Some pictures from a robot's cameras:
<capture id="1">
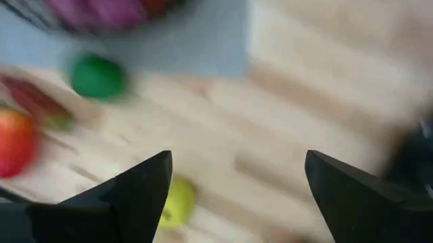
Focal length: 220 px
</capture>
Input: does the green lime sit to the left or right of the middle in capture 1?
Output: left
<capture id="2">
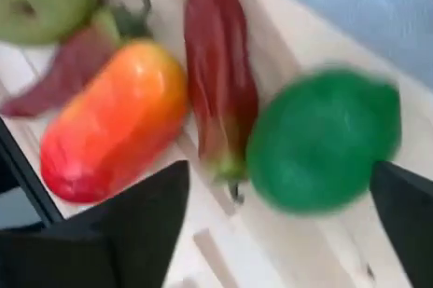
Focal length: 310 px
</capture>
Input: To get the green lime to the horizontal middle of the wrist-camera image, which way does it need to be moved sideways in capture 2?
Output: left
